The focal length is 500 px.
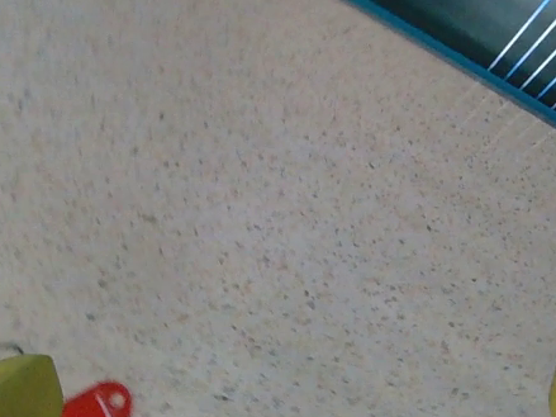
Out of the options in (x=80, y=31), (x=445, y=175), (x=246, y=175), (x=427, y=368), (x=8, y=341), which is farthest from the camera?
(x=445, y=175)

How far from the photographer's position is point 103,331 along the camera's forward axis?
23.9 centimetres

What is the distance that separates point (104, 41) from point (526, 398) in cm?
34.8

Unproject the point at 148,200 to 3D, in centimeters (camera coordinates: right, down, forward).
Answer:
(-7.2, -0.4, 28.2)

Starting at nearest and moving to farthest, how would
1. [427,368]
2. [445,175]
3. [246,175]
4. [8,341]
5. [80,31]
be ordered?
[8,341] → [427,368] → [246,175] → [80,31] → [445,175]

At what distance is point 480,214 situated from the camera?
35.2 centimetres

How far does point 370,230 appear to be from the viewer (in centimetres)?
31.6

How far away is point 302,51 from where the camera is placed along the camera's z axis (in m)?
0.388

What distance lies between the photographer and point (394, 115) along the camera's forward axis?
1.247 ft

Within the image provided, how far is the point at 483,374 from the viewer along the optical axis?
0.285 metres

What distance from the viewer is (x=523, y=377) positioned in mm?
292

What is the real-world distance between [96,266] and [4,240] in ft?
0.150

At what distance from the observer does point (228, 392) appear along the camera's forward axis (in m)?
0.241

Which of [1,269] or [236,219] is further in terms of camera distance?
[236,219]

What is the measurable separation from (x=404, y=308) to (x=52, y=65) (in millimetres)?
263

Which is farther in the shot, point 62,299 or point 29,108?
point 29,108

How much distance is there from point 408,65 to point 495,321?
0.740 feet

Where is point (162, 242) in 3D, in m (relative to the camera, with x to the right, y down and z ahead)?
(-0.062, 0.018, 0.271)

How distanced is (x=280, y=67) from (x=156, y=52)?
9.0cm

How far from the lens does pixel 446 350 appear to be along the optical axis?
11.30 inches

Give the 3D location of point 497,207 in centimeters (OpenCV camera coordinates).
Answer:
(16.3, -0.1, 36.1)

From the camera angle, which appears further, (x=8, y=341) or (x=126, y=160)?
(x=126, y=160)

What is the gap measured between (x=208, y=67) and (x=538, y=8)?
293 mm
